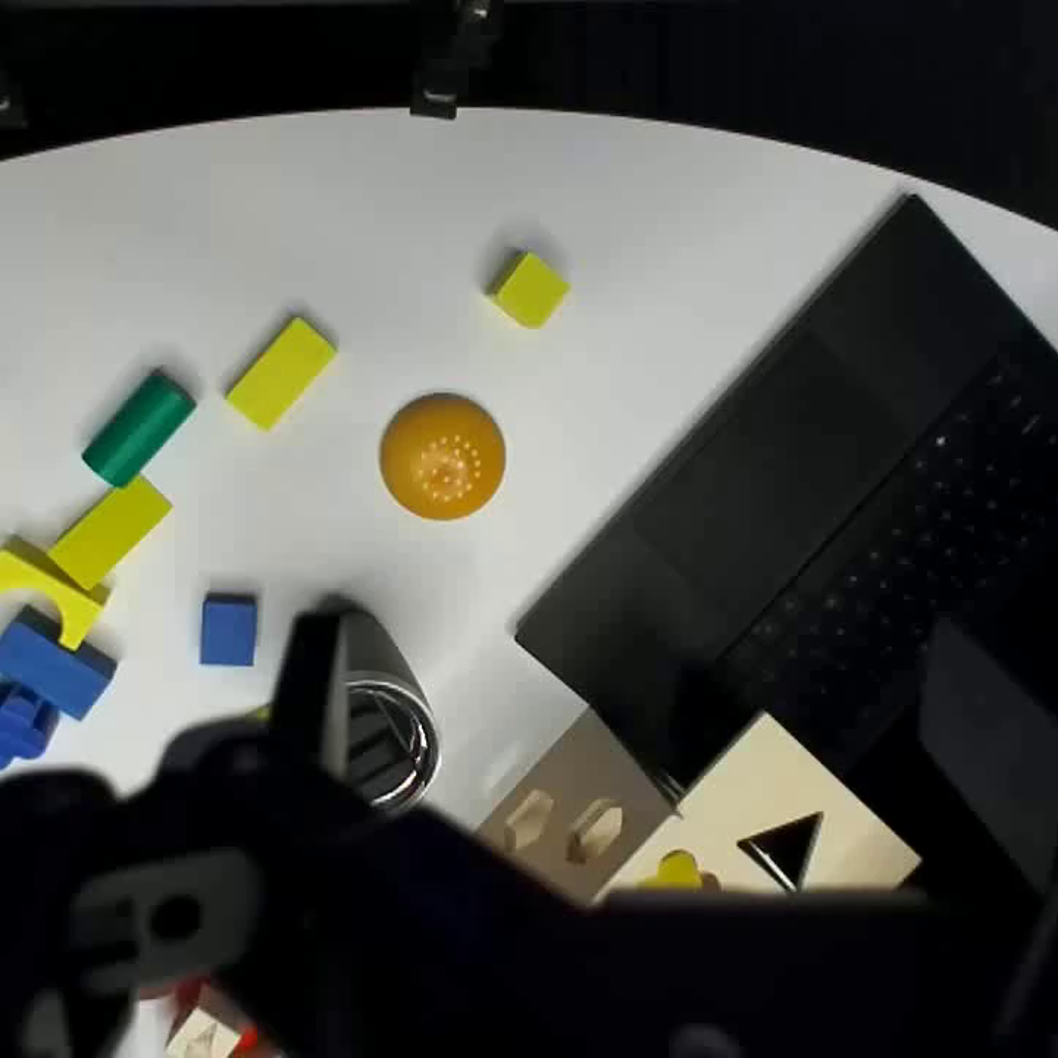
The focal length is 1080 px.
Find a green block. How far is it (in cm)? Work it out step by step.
Location: (157, 409)
Endpoints: (100, 475), (177, 385)
Apparent size = sqrt((177 - 100)^2 + (475 - 385)^2) = 118 px
Actual size: about 6.3 cm
Distance = focal length * actual size / apparent size = 1080 * 6.3 / 118 = 57.7 cm
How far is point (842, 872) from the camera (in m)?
0.56
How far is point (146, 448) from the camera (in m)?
0.57
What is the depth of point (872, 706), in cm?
69.0
